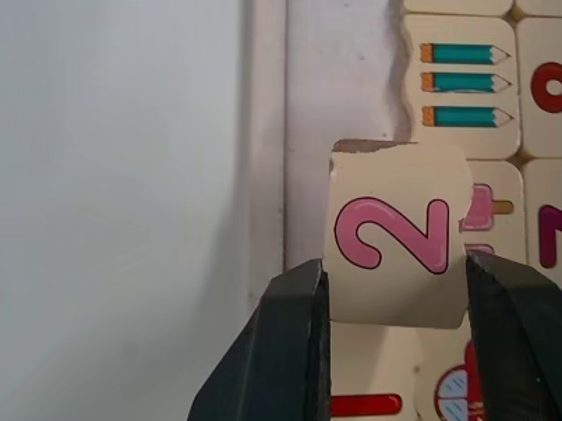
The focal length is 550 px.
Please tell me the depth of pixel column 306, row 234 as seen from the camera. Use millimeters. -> 127 mm
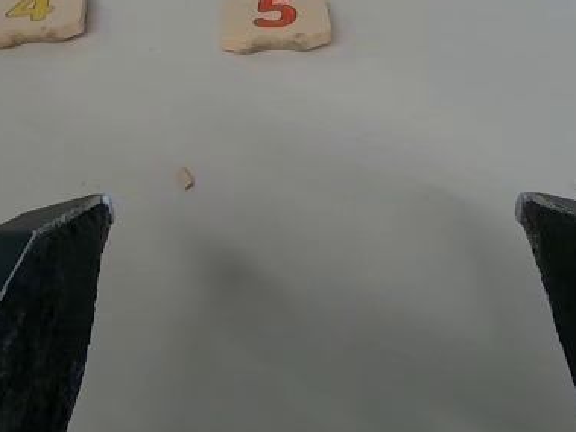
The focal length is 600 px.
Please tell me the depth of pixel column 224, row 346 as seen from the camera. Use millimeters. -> 118 mm
